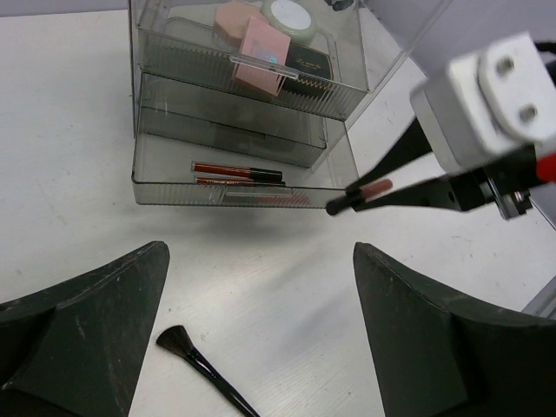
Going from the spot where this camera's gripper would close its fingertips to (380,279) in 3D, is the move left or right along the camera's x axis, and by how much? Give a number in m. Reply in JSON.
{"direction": "right", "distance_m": 0.041}

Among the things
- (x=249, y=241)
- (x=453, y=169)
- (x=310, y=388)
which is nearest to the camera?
(x=453, y=169)

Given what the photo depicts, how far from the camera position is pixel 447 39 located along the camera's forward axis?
0.72 m

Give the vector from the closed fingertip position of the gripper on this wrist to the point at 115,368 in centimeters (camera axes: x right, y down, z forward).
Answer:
(-4.2, 3.1, -4.7)

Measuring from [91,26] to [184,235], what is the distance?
353 millimetres

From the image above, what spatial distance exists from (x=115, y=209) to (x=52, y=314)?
342 mm

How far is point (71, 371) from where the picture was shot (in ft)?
0.27

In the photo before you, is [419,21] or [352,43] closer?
[352,43]

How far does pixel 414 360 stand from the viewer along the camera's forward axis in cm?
8.6

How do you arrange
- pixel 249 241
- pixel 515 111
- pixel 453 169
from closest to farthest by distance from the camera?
pixel 515 111 < pixel 453 169 < pixel 249 241

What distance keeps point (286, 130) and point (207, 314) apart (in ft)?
0.79

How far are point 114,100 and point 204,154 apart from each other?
0.458ft

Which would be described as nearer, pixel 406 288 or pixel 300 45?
pixel 406 288

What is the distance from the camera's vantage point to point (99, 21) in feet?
1.65

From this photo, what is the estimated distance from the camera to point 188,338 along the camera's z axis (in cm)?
35.0

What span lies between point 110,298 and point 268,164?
40.0cm

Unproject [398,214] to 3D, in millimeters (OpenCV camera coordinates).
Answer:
(195, 3, 523)

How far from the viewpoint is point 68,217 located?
0.37 meters

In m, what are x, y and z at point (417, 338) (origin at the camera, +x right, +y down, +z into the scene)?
(0.036, 0.031, 0.084)

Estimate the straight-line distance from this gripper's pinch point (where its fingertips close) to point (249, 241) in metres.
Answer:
0.28

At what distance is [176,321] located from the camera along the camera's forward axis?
358mm

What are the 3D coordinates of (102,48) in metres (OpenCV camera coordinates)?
(-0.242, -0.235, 0.484)

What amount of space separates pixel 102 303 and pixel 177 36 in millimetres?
316

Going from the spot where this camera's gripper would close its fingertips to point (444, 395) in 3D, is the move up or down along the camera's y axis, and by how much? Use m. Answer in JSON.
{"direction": "down", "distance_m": 0.023}

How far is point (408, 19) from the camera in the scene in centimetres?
77.1

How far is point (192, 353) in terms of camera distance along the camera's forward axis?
0.34m

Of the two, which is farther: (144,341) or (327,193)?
(327,193)
